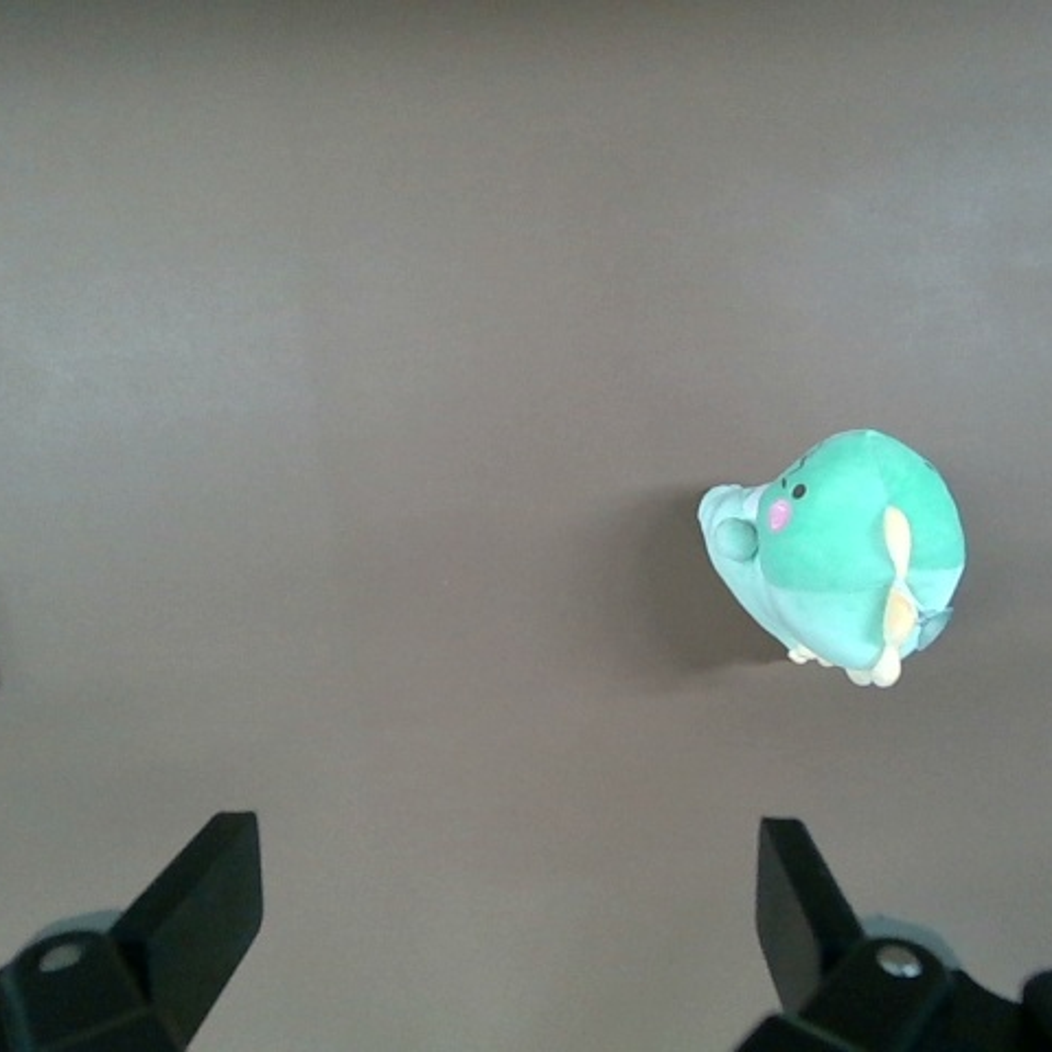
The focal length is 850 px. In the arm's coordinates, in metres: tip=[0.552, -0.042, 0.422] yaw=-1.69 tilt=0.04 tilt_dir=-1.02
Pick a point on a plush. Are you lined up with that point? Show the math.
Plush: at (842, 553)
Where the gripper would land: (534, 558)
Gap right in the image ≈ 0.151 m
Gap up in the image ≈ 0.022 m
Image right, in the arm's axes = (cos(yaw), sin(yaw)) = (cos(-1.69), sin(-1.69)) = (-0.119, -0.993)
Image up, in the arm's axes = (-sin(yaw), cos(yaw)) = (0.993, -0.119)
Move = gap right × image right + gap up × image up = 0.151 × (-0.119, -0.993) + 0.022 × (0.993, -0.119) = (0.004, -0.153) m
New position = tip + move = (0.552, -0.042) + (0.004, -0.153) = (0.556, -0.195) m
Distance to move = √(0.004² + (-0.153)²) = 0.153 m
Lined up (within 0.02 m)? 0.153 ≥ 0.02, so no
